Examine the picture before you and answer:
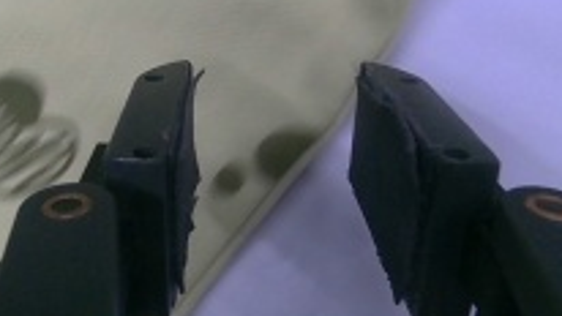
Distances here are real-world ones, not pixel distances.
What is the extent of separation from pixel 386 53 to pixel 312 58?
1.4 cm

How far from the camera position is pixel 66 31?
118mm

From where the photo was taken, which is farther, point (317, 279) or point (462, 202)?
point (317, 279)

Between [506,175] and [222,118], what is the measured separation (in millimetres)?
59

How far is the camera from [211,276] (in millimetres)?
122

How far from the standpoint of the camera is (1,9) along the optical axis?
120mm

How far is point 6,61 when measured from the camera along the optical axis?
0.118 meters

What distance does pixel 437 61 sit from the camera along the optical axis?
0.416 ft

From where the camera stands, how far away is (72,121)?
114 millimetres

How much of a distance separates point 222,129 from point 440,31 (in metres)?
0.053

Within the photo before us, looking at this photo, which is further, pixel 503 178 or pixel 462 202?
pixel 503 178

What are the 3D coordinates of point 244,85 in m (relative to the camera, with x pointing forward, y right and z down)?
(0.112, -0.007, -0.014)

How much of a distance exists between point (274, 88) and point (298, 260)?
3.5 cm

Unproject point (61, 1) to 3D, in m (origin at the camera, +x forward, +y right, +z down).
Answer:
(0.120, -0.047, -0.033)

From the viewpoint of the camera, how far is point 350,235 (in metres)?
0.122

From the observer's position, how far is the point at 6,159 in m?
0.114

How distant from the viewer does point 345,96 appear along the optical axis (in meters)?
0.110

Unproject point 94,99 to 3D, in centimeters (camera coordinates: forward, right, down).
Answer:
(11.4, -3.7, -1.2)

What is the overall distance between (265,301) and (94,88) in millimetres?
54
